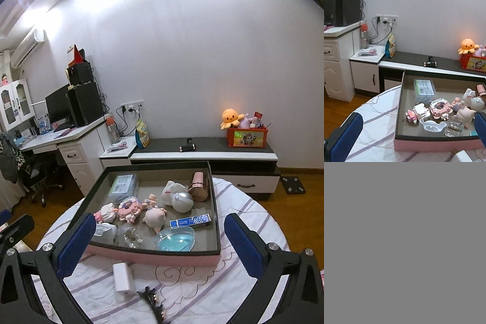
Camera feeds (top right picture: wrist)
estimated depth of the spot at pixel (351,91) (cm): 135
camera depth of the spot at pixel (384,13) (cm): 128
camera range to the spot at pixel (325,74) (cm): 116
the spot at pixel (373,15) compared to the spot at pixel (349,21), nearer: spot at pixel (349,21)
